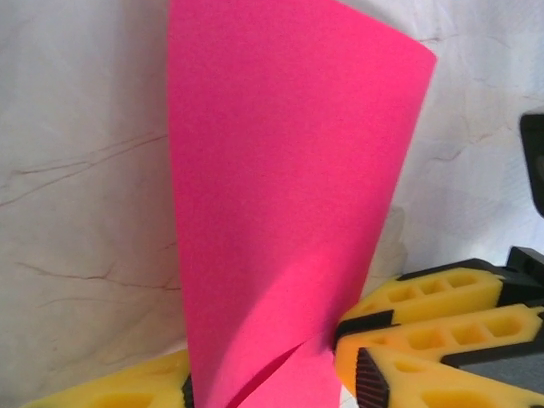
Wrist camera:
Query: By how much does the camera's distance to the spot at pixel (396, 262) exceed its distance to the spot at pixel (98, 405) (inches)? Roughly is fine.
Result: 4 inches
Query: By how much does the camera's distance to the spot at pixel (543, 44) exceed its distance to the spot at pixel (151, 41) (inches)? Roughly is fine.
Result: 5 inches
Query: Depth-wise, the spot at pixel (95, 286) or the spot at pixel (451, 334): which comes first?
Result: the spot at pixel (95, 286)
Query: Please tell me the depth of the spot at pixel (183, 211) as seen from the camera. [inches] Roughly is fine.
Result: 3 inches
